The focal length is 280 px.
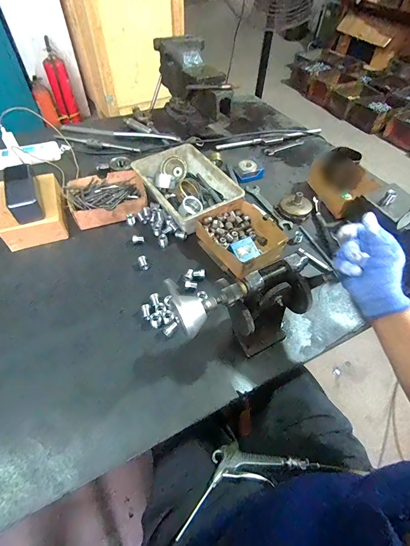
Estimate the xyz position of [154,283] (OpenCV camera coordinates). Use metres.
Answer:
(-0.103, 0.022, 0.574)

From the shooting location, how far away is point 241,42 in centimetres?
136.7

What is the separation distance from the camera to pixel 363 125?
2352mm

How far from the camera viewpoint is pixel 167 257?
61.3 centimetres

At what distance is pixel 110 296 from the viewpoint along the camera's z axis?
0.56 metres

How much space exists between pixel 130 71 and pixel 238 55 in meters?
0.79

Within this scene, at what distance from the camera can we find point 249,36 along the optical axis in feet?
4.32

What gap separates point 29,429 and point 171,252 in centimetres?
38.9

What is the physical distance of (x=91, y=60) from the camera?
1.79 metres

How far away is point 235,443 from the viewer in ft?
1.72

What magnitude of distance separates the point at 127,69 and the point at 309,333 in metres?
2.06

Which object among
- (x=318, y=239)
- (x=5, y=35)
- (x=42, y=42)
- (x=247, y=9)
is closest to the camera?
(x=318, y=239)

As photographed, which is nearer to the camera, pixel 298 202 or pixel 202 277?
pixel 202 277

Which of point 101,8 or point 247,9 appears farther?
point 101,8

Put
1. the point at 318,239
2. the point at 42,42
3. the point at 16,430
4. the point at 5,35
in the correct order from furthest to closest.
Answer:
1. the point at 42,42
2. the point at 5,35
3. the point at 318,239
4. the point at 16,430

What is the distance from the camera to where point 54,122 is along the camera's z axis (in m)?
1.95

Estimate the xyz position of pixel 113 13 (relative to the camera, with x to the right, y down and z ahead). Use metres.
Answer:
(-0.527, -1.492, 1.615)

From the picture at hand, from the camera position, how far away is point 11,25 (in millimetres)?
1725

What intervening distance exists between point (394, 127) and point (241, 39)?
137.1 centimetres

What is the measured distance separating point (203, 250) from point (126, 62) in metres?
1.82

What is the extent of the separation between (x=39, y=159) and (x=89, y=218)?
32.9cm

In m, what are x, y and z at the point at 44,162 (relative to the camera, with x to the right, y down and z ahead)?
(-0.442, -0.303, 0.772)

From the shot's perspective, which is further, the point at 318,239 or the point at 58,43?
the point at 58,43
